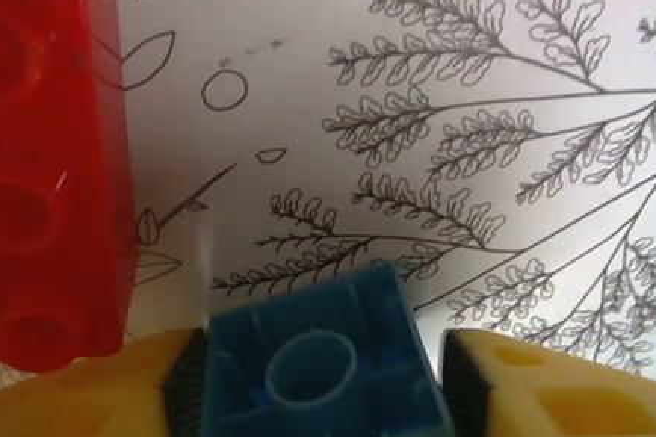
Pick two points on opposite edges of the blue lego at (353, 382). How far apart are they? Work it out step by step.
Real size ≈ 3.1 cm
Edge pixels: (206, 382), (434, 382)
Apparent size = 434 - 206 = 228 px
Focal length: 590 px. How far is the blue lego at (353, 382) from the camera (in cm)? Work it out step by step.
Distance from the camera = focal length · real size / apparent size = 590 · 3.1 / 228 = 8.0 cm
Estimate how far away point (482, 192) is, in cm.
9.3
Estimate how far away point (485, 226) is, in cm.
9.6
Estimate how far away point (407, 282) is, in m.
0.099
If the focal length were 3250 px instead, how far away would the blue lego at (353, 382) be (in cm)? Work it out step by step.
Distance from the camera = focal length · real size / apparent size = 3250 · 3.1 / 228 = 44.2 cm
